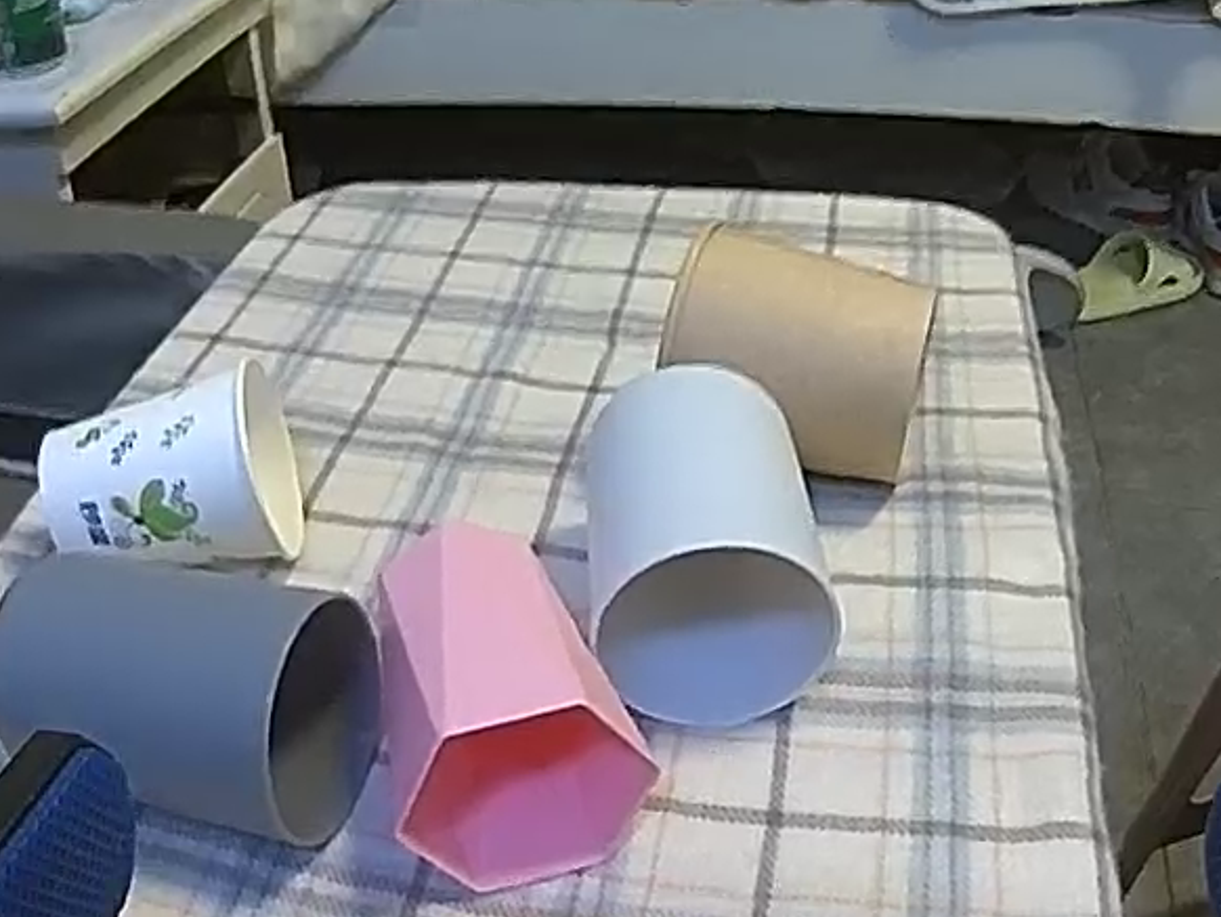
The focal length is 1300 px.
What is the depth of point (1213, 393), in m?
1.386
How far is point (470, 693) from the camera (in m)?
0.305
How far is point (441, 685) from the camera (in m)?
0.308
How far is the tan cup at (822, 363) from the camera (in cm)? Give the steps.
Physical size ≈ 8.8 cm
Endpoints: (667, 315), (918, 393)
Apparent size = sqrt((918 - 667)^2 + (393 - 315)^2) = 263 px
Distance from the camera = focal length * physical size / apparent size = 1300 * 8.8 / 263 = 43.5 cm
